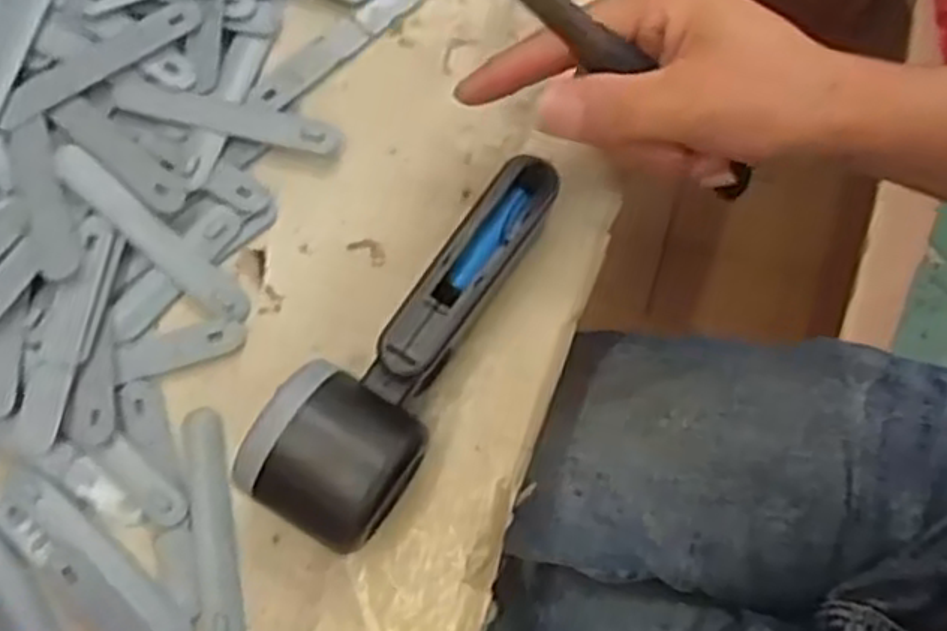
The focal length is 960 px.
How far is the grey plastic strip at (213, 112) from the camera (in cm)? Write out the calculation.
Opposite edges: (112, 91), (341, 143)
Actual size ≈ 10.0 cm
Size in pixels = √((341 − 112)² + (143 − 91)²) = 235 px
Distance from the camera = focal length × actual size / size in pixels = 960 × 10.0 / 235 = 40.9 cm
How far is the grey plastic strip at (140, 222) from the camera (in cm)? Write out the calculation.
Opposite edges: (55, 156), (247, 316)
Actual size ≈ 10.2 cm
Size in pixels = √((247 − 55)² + (316 − 156)²) = 250 px
Distance from the camera = focal length × actual size / size in pixels = 960 × 10.2 / 250 = 39.2 cm
